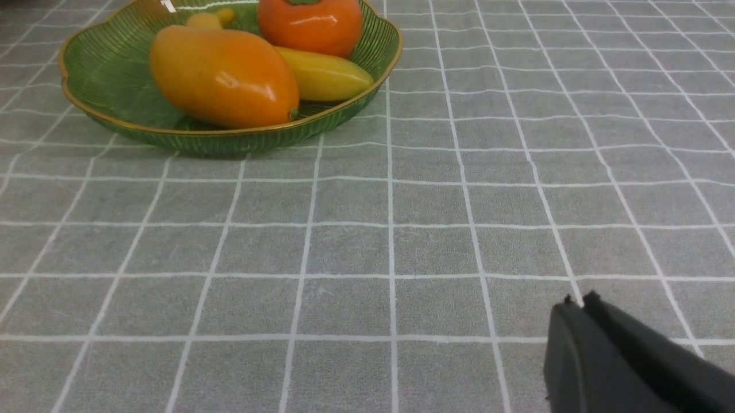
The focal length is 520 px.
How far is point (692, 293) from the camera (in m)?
0.27
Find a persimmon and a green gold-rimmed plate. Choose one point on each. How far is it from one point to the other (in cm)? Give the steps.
Persimmon: pixel (310, 25), depth ≈ 39.8 cm
Green gold-rimmed plate: pixel (109, 69), depth ≈ 40.6 cm
Gap in the image plane ≈ 16.0 cm
Depth gap = 40.6 - 39.8 = 0.8 cm
Total distance = sqrt(gap in the image plane^2 + depth gap^2) = sqrt(16.0^2 + 0.8^2) = 16.0 cm
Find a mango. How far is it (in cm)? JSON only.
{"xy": [224, 78], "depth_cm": 33.0}
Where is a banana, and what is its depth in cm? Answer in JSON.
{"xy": [325, 75], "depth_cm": 37.9}
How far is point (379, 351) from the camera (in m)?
0.24
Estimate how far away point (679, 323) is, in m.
0.26
